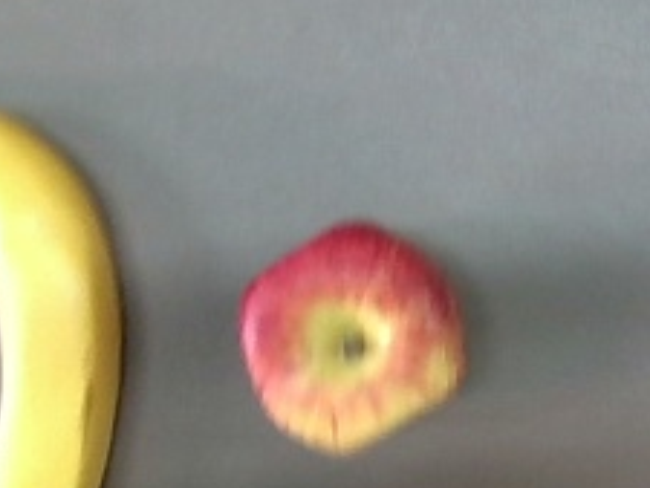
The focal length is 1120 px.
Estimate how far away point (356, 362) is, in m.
0.349
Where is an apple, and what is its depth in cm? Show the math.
Pixel: (351, 324)
Opposite edges: (254, 392), (446, 280)
Apparent size = √((446 - 254)² + (392 - 280)²) = 222 px
Actual size ≈ 7.0 cm
Distance = focal length · actual size / apparent size = 1120 · 7.0 / 222 = 35.3 cm
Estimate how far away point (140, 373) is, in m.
0.391
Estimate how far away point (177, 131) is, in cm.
37.8
